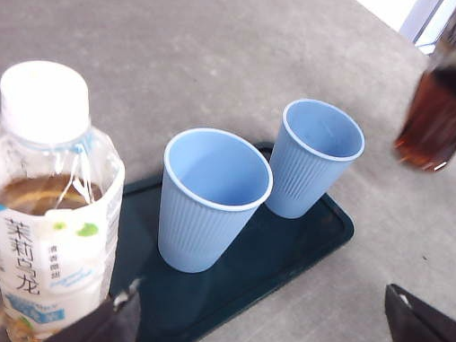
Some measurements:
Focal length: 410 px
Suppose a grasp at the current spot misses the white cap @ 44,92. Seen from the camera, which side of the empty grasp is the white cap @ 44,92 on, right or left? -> left
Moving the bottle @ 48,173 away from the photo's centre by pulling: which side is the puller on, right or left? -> left
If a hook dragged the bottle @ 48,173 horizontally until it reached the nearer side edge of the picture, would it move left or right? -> left
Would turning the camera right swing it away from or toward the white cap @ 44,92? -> away from
